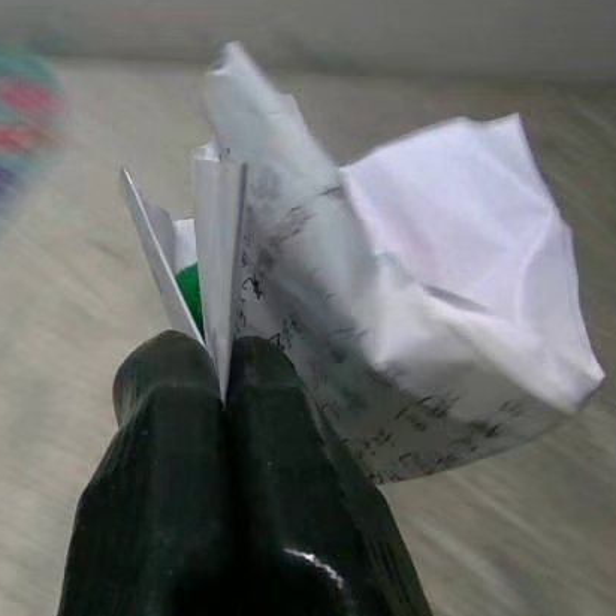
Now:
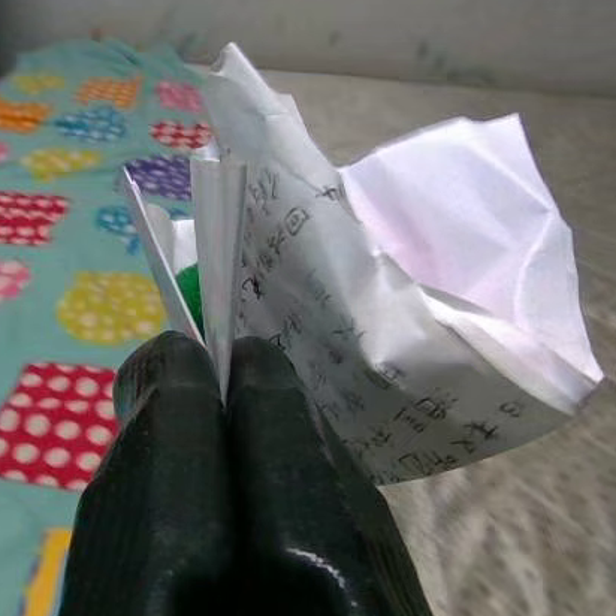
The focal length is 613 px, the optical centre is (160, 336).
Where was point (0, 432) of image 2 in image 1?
out of view
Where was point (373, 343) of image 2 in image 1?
moved
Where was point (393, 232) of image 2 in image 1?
moved
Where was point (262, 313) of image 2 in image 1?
moved
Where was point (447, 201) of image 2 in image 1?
moved
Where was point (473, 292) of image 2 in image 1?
moved
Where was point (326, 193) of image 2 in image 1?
moved
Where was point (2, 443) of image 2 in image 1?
out of view
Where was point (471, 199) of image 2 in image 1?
moved
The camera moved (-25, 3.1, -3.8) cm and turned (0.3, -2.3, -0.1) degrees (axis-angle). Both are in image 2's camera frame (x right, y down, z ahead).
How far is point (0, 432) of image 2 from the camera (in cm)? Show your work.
Same point in image 1: out of view, so can't triangulate
Depth ≈ 53.6 cm
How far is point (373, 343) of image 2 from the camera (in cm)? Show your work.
Same point in image 1: it moved, so can't triangulate
Depth ≈ 9.5 cm
